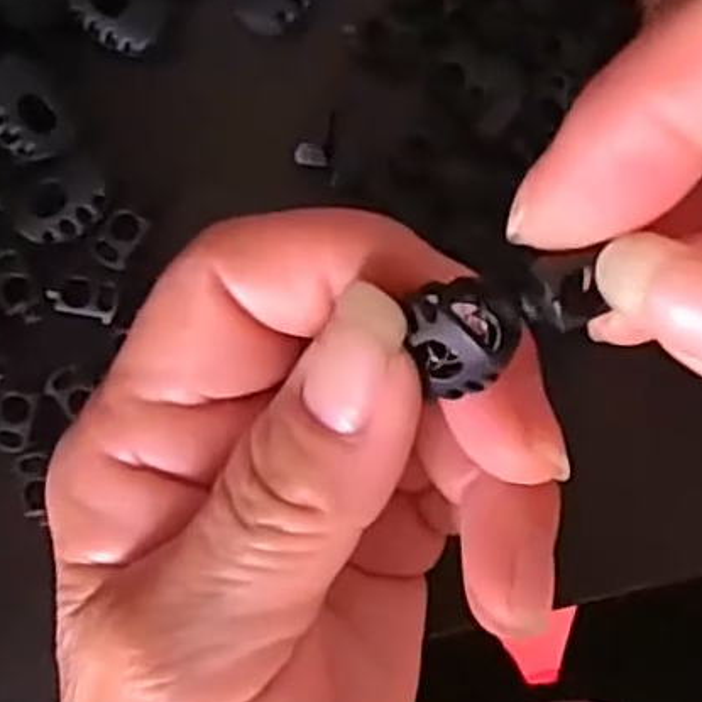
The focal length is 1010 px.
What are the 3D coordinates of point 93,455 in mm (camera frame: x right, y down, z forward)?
(-40, 16, 159)

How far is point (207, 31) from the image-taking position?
0.218 metres

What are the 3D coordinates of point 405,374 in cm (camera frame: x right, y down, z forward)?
(0.8, 0.3, 14.1)

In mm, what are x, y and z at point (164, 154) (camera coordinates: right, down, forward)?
(-40, -42, 219)

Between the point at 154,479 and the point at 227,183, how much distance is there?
0.086 m

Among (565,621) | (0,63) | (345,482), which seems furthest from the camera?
(565,621)

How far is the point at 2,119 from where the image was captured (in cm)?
20.8

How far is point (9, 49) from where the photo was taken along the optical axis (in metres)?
0.208

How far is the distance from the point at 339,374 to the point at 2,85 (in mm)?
110

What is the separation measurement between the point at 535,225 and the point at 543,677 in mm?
393

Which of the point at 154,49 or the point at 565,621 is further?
the point at 565,621

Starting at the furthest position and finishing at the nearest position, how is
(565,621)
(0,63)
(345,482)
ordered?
(565,621) → (0,63) → (345,482)

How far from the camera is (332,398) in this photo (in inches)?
5.63

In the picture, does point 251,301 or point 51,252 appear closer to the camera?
point 251,301

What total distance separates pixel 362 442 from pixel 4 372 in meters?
0.108

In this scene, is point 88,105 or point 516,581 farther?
point 88,105

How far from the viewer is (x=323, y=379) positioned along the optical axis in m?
0.144

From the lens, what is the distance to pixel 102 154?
21.6 cm

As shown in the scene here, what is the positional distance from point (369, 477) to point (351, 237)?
3.5 cm

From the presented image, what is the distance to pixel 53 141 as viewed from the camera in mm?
212

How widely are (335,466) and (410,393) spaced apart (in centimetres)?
1.5

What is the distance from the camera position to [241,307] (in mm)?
154

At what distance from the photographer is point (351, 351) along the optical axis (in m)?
0.142
